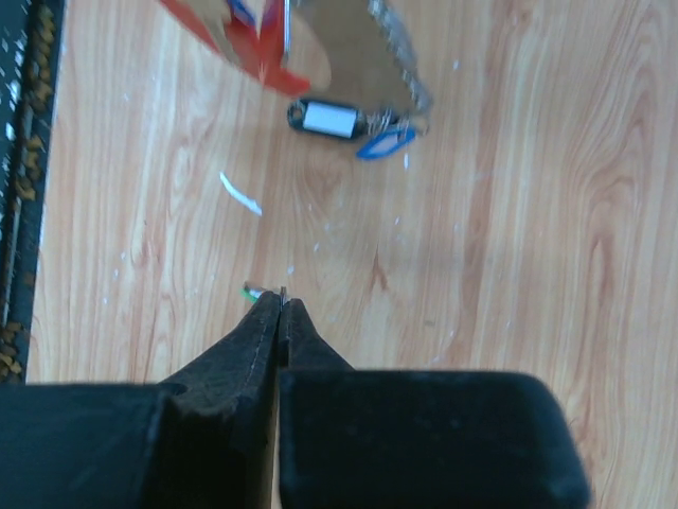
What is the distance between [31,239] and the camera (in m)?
0.25

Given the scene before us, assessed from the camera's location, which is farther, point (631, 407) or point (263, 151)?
point (631, 407)

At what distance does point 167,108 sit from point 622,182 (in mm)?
306

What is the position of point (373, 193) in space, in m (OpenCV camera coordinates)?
(0.021, -0.038, 0.289)

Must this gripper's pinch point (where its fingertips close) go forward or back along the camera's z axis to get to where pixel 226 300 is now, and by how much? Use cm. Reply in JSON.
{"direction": "forward", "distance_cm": 12.3}

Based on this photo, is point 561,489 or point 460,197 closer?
point 561,489

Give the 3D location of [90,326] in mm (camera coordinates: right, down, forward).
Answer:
(-145, 42, 254)

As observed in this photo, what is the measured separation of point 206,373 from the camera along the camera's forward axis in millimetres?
83

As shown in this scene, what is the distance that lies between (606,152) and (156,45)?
0.30 m

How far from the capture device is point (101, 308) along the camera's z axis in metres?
0.26

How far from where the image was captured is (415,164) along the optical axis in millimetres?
294

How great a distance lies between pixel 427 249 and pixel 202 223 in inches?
5.61

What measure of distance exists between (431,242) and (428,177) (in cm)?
4.1

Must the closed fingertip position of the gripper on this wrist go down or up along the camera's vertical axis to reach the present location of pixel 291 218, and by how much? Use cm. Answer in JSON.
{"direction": "up", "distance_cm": 3.9}

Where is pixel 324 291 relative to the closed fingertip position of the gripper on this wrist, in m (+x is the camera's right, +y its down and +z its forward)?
(0.010, 0.006, 0.136)

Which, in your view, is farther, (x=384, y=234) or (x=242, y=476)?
(x=384, y=234)

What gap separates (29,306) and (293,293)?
0.16m

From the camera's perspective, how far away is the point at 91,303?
0.25m

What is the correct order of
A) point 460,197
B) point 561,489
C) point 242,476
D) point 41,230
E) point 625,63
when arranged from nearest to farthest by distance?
point 561,489 < point 242,476 < point 41,230 < point 460,197 < point 625,63

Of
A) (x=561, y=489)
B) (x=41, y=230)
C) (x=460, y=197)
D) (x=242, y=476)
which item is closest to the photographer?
(x=561, y=489)

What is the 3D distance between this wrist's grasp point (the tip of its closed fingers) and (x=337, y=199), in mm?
146

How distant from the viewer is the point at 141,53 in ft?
0.83

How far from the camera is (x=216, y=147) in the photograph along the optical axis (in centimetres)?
26.5

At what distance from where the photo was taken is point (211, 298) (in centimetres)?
26.9

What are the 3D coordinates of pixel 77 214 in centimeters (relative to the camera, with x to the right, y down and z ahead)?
(-15.1, -2.3, 24.9)

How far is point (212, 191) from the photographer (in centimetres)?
26.6

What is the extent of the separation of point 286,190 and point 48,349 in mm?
168
